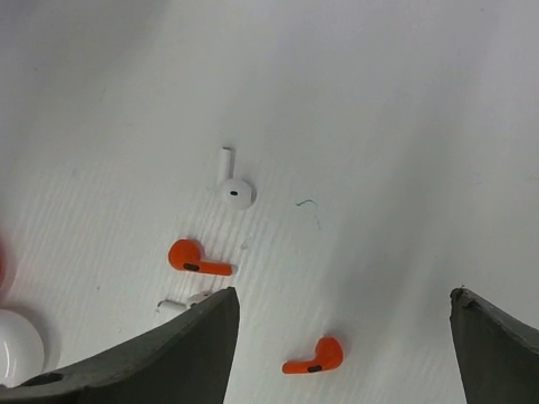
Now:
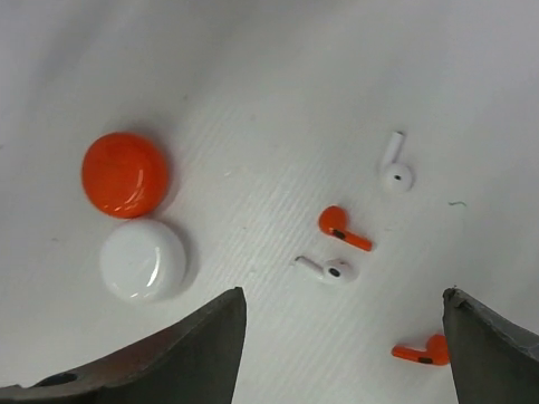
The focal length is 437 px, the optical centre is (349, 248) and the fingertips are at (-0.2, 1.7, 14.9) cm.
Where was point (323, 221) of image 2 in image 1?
[173, 258]
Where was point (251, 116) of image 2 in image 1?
[73, 171]
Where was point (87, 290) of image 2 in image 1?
out of view
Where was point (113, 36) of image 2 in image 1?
out of view
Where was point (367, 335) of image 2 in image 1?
[254, 360]
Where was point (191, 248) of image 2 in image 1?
[47, 326]
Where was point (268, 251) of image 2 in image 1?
[130, 304]
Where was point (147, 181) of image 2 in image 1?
out of view
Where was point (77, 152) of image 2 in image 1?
out of view
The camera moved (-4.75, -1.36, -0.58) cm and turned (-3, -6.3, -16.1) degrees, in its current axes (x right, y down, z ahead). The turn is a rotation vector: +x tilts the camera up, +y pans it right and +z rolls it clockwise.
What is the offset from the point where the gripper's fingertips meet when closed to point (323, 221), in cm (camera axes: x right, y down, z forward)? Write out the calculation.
Same point in image 1: (173, 258)
Lens distortion: small
Without the rotation = (173, 258) rotated by (3, 6.3, 16.1) degrees = (233, 194)
Disparity in x = 233 − 323 = -90 px
Pixels from centre = 233 − 349 = -116 px
Depth = (focal length × move right − pixels from centre × move ahead) / disparity = (437 × (-4.75) − (-116) × (-0.58)) / (-90) = (-2075.75 − 67.28) / (-90) = -2143.03 / (-90) = 23.8 cm
Right of the camera = (x − centre x) × depth / focal length = (323 − 349) × 23.8 / 437 = -1.4 cm
Down from the camera = (y − centre y) × depth / focal length = (221 − 248) × 23.8 / 437 = -1.5 cm
From the fingertips = (right, down, depth) − fingertips = (-1.4, -1.5, 23.8) − (-0.2, 1.7, 14.9) = (-1.2, -3.2, 8.9) cm
Between the fingers? no
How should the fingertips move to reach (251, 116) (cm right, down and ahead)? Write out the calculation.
Same point in image 1: (73, 171)
Lens distortion: small
Without the rotation = (73, 171) rotated by (3, 6.3, 16.1) degrees = (165, 88)
Disparity in x = 165 − 251 = -86 px
Pixels from centre = 165 − 349 = -184 px
Depth = (focal length × move right − pixels from centre × move ahead) / disparity = (437 × (-4.75) − (-184) × (-0.58)) / (-86) = (-2075.75 − 106.72) / (-86) = -2182.47 / (-86) = 25.4 cm
Right of the camera = (x − centre x) × depth / focal length = (251 − 349) × 25.4 / 437 = -5.7 cm
Down from the camera = (y − centre y) × depth / focal length = (116 − 248) × 25.4 / 437 = -7.7 cm
From the fingertips = (right, down, depth) − fingertips = (-5.7, -7.7, 25.4) − (-0.2, 1.7, 14.9) = (-5.5, -9.4, 10.5) cm
Between the fingers? no
